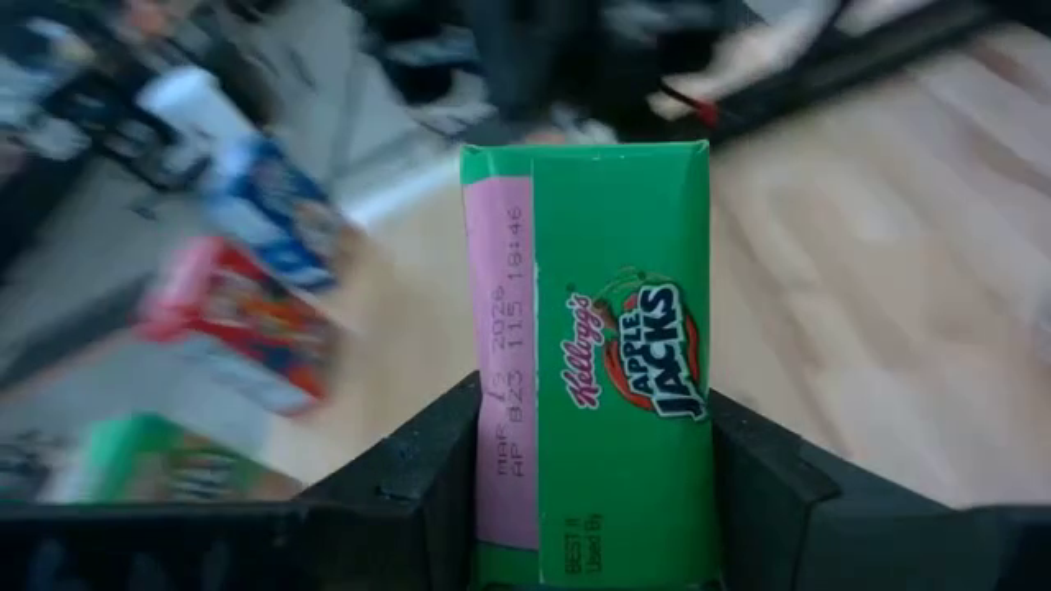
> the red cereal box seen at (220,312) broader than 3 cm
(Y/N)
Y.
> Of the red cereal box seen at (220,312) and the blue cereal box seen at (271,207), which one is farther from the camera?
The blue cereal box.
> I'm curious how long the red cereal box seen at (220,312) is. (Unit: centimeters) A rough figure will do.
12 cm.
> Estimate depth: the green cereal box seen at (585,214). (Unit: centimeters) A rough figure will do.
8 cm.
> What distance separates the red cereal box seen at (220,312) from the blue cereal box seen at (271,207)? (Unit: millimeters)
119 mm.
